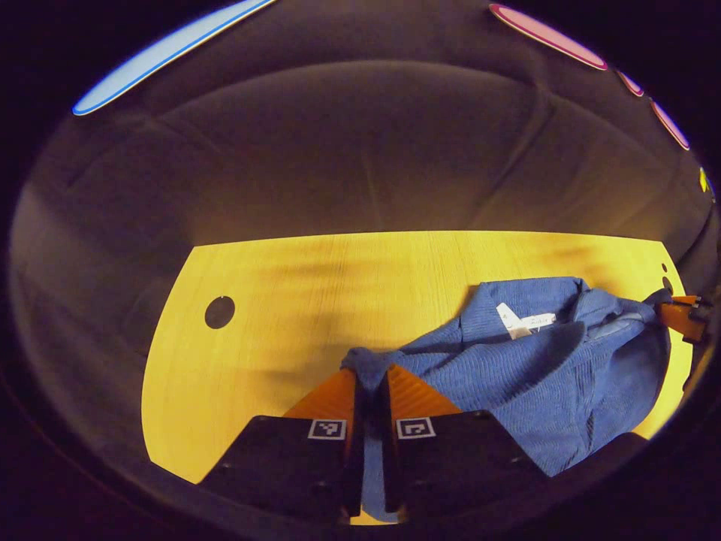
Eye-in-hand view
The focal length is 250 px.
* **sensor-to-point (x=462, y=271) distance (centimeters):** 28.9
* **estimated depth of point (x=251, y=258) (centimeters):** 34.7
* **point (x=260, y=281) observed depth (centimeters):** 32.8
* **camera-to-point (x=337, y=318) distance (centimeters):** 28.6
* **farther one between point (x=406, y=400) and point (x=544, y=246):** point (x=544, y=246)
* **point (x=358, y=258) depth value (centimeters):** 31.9
